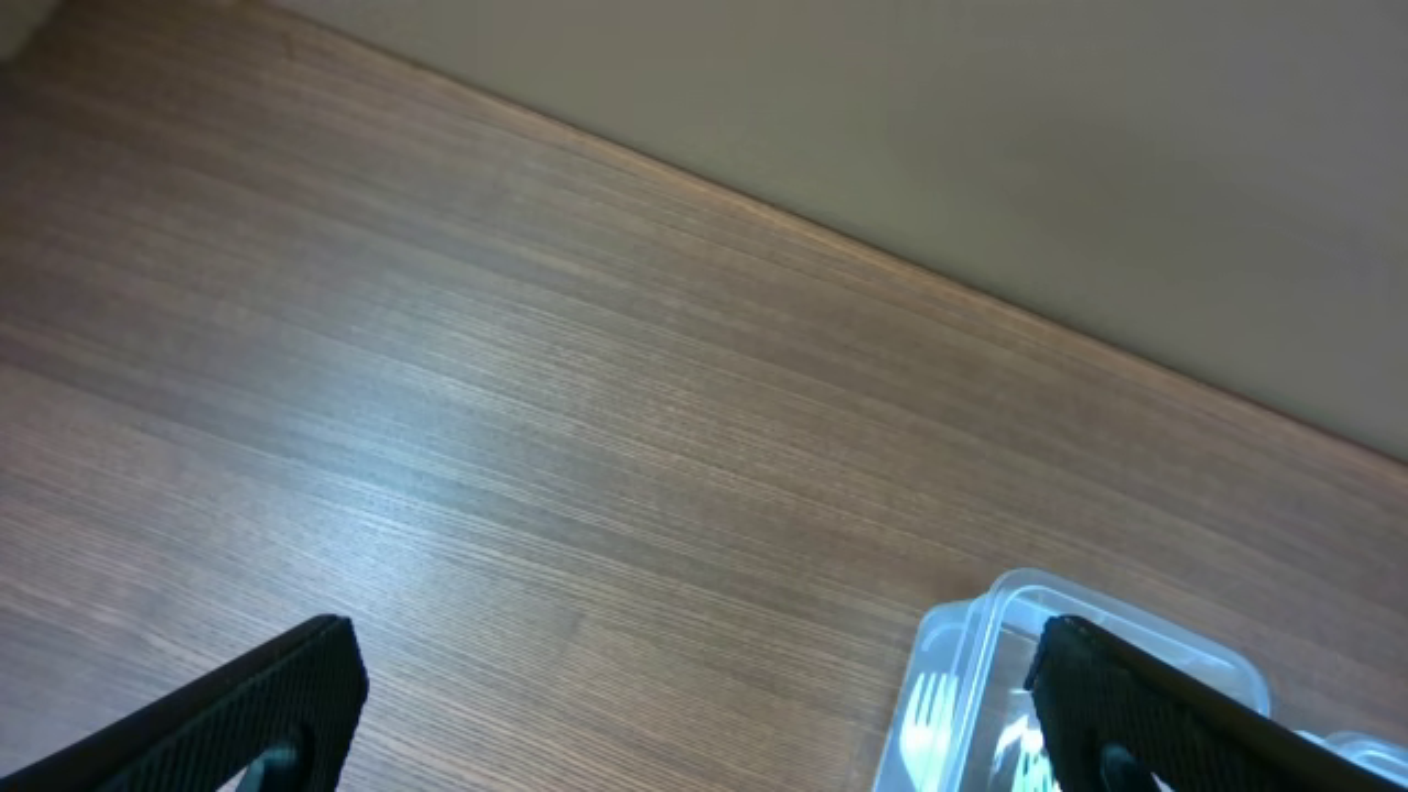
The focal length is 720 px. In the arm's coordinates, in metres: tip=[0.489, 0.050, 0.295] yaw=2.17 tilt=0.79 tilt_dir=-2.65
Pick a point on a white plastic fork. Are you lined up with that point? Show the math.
White plastic fork: pixel (927, 729)
Where the gripper would land if it went straight down: (639, 642)
Offset right in the picture ≈ 0.159 m
Offset up in the picture ≈ -0.044 m
Picture right, in the arm's axes = (cos(yaw), sin(yaw)) = (cos(2.17), sin(2.17)) = (-0.564, 0.826)
Picture up, in the arm's axes = (-sin(yaw), cos(yaw)) = (-0.826, -0.564)
Move = offset right · picture right + offset up · picture up = 0.159 · (-0.564, 0.826) + (-0.044) · (-0.826, -0.564) = (-0.053, 0.156) m
Target = tip + move = (0.489, 0.050) + (-0.053, 0.156) = (0.436, 0.206) m
Length of the move = √((-0.053)² + 0.156²) = 0.165 m
Lined up (within 0.02 m)? 0.165 ≥ 0.02, so no
